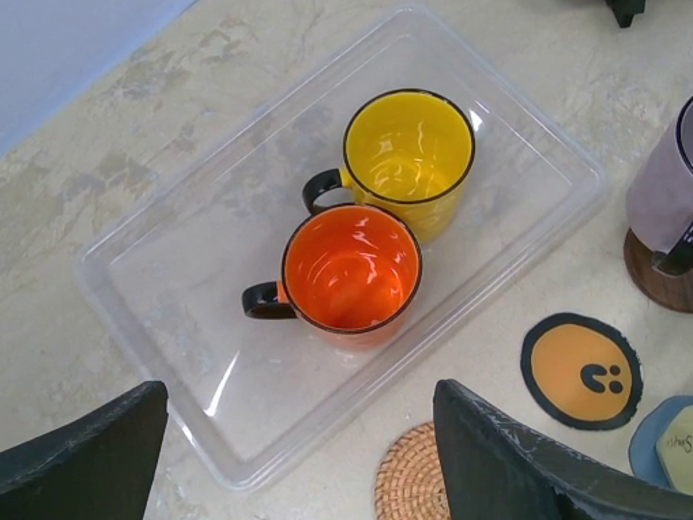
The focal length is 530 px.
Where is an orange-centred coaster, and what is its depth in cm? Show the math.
Location: (580, 368)
Endpoints: (522, 372), (640, 372)
Size in pixels = 640 - 522 = 118 px
True size ~ 8.5 cm
Distance = focal length * true size / size in pixels = 530 * 8.5 / 118 = 38.2 cm
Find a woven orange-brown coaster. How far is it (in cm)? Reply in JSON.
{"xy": [420, 501], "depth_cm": 37.5}
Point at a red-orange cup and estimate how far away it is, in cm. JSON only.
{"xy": [351, 267], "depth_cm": 40.6}
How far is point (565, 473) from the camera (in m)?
0.082
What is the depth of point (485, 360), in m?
0.399
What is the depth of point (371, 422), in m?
0.396
